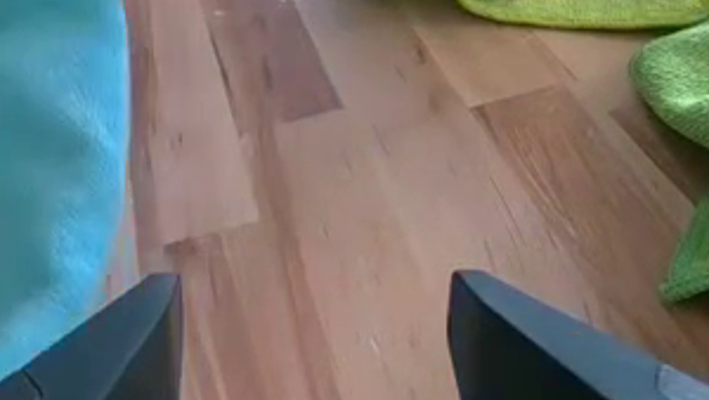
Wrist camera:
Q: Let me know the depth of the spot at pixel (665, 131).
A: 283 mm
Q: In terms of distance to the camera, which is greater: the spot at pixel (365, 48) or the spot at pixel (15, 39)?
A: the spot at pixel (365, 48)
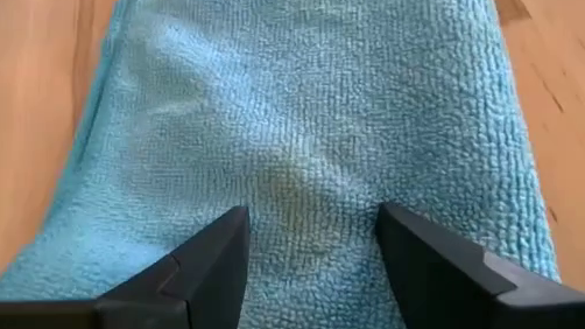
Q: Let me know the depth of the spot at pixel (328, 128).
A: 120 mm
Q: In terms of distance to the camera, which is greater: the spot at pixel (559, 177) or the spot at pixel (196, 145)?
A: the spot at pixel (196, 145)
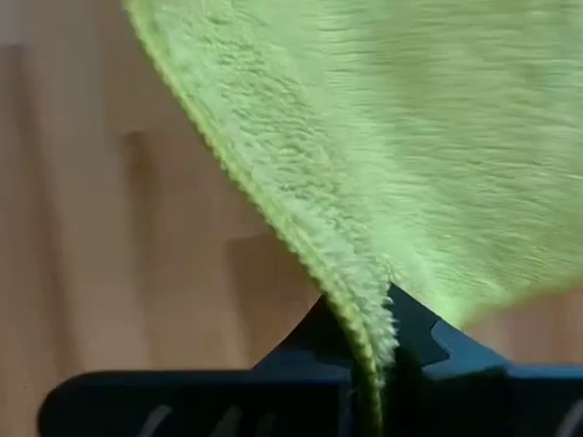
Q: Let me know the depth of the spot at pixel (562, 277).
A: 180 mm
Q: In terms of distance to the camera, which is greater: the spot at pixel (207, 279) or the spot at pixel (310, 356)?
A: the spot at pixel (207, 279)
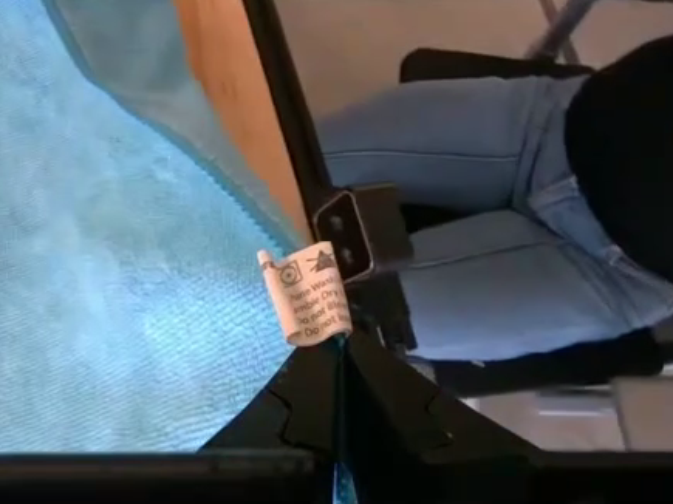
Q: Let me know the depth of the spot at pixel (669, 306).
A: 491 mm
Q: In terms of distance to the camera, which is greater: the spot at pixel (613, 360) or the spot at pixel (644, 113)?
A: the spot at pixel (613, 360)
